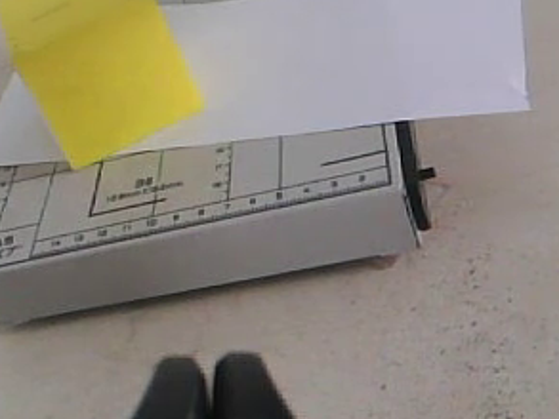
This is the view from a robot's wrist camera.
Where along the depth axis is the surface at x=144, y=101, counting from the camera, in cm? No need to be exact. about 38 centimeters
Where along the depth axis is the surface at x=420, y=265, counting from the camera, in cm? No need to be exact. about 35 centimeters
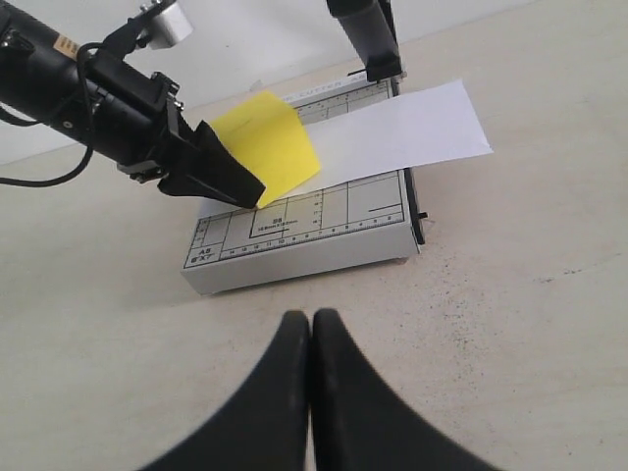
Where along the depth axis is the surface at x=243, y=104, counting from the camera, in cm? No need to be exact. about 41 centimeters
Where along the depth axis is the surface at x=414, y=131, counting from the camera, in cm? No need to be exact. about 39 centimeters
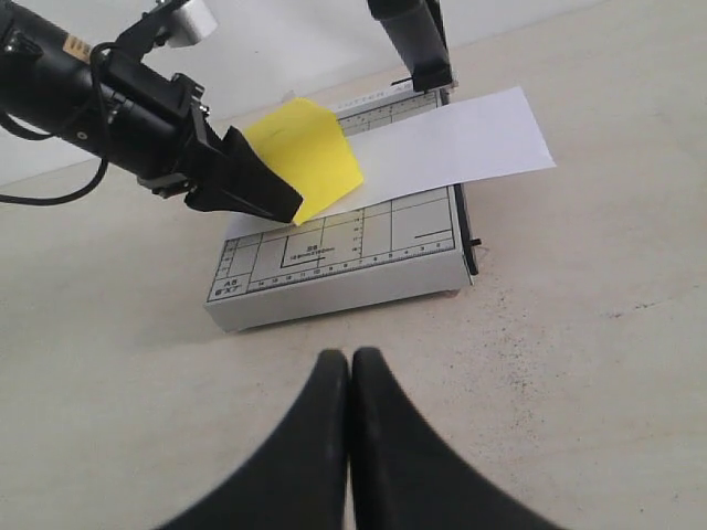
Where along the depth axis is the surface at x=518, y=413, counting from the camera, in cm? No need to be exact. about 28 centimeters
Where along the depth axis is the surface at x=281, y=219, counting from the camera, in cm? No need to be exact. about 38 centimeters
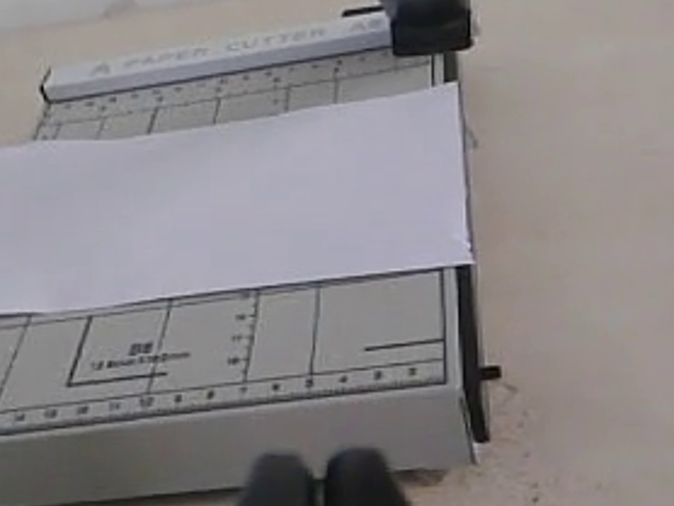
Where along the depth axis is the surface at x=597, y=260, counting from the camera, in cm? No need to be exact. about 42 centimeters
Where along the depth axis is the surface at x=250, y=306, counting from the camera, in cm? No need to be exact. about 38 centimeters
